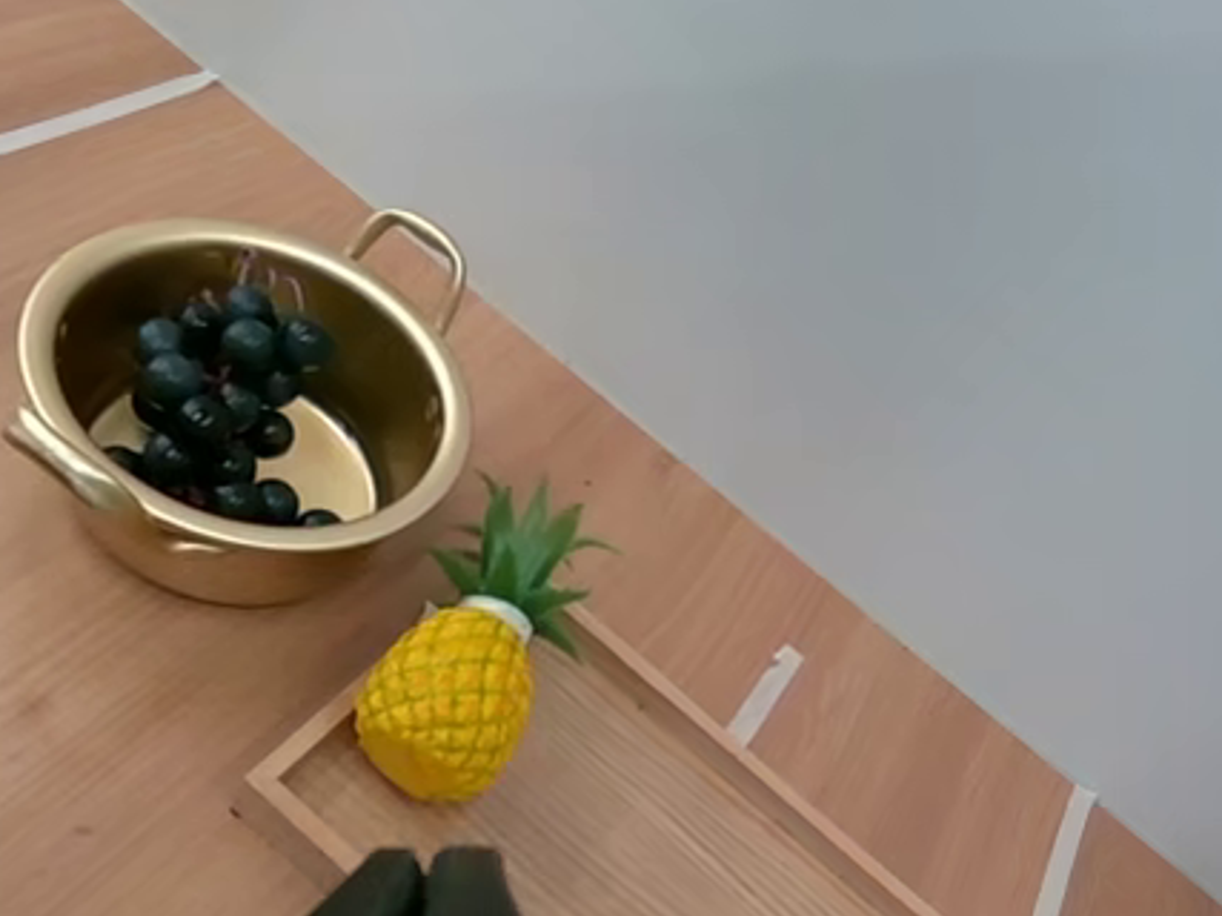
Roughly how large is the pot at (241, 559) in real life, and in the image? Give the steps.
Actual size ≈ 15.9 cm
Edge pixels: (231, 224), (245, 608)
Apparent size = sqrt((245 - 231)^2 + (608 - 224)^2) = 384 px
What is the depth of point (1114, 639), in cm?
51.5
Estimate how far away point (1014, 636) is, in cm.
54.1
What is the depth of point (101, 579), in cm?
41.9
